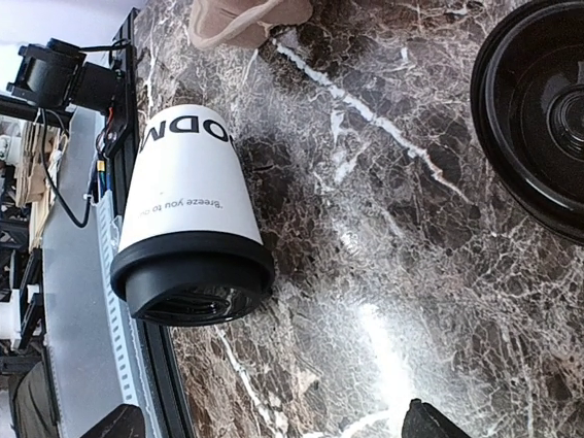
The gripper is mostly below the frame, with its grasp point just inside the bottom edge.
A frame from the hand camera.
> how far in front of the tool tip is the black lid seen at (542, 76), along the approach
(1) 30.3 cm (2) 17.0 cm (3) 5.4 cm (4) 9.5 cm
(3) 5.4 cm
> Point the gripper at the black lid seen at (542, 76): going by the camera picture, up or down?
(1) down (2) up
(2) up
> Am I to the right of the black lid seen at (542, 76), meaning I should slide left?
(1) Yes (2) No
(2) No
